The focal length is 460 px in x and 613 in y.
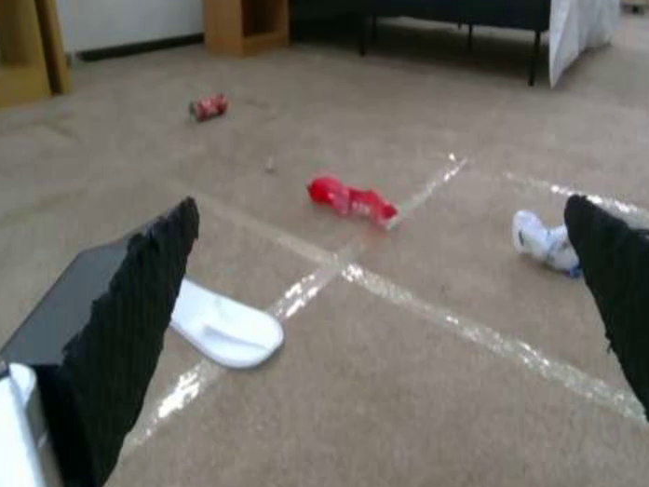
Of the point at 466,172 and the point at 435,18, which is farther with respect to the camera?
the point at 435,18

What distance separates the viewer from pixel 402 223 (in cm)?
101.0

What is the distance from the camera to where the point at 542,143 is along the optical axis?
55.61 inches

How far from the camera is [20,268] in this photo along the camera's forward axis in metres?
0.885

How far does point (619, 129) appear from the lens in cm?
153.3

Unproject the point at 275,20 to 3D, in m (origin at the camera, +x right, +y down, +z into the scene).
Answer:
(-0.290, -1.014, 2.705)

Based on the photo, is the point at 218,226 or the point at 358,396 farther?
the point at 218,226

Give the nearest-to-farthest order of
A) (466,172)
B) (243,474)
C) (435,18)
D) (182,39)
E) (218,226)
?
(243,474) → (218,226) → (466,172) → (435,18) → (182,39)

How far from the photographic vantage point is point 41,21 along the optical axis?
1.804 meters

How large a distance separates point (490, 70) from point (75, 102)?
192.3 centimetres

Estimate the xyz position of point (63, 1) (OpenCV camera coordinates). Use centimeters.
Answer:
(-127.5, -89.5, 223.7)

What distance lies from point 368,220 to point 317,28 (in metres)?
2.377

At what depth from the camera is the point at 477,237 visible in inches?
37.61

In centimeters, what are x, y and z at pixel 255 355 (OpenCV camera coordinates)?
(-10.0, 12.4, 68.4)

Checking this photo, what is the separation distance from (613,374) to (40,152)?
1.505 metres

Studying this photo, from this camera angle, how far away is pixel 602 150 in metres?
1.368

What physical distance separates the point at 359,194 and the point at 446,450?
54.7 cm

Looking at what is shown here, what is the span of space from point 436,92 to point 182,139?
1088mm

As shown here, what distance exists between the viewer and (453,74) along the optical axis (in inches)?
86.65

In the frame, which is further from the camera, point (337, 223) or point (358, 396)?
point (337, 223)

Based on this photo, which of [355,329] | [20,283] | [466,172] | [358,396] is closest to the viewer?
[358,396]

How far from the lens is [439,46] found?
9.436ft

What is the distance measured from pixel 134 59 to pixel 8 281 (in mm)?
1871
